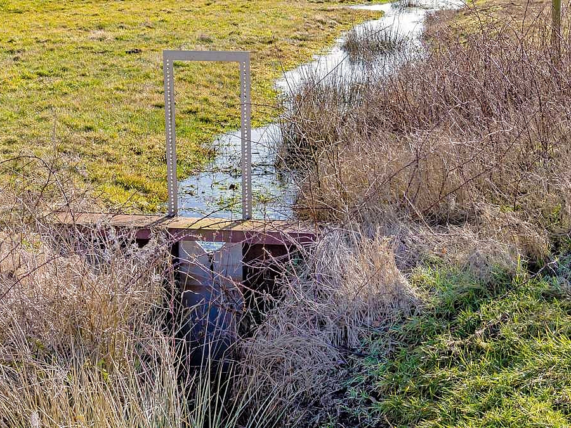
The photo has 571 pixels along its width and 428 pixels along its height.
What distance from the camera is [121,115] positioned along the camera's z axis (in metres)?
8.15

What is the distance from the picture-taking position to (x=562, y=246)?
3.60 m

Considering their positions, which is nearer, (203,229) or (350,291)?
(350,291)

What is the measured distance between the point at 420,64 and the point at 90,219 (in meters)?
3.37

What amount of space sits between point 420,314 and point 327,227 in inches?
37.3

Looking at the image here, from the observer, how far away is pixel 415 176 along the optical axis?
14.3ft

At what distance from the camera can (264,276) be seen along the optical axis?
4.04m

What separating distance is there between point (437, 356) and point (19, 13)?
1666 cm

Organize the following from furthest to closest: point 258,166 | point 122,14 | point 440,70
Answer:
point 122,14, point 258,166, point 440,70

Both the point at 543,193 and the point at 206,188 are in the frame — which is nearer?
the point at 543,193

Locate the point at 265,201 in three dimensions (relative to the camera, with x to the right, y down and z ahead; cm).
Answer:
(-16, -10, 560)

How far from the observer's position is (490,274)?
3.47 m

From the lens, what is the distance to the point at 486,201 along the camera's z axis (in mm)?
4120

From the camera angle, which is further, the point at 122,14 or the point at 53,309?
the point at 122,14

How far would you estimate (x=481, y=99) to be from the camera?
16.6 feet

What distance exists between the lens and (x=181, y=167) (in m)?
6.60

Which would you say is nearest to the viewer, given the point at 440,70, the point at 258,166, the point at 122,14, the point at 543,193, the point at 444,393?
the point at 444,393

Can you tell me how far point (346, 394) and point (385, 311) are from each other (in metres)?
0.50

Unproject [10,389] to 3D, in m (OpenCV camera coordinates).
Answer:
(-1.09, 0.69, 2.76)

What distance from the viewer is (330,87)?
6913mm

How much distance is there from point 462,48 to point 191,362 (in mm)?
3644

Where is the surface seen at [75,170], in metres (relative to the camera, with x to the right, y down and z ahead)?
(-1.86, -0.38, 6.18)

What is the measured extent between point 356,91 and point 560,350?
4305 millimetres
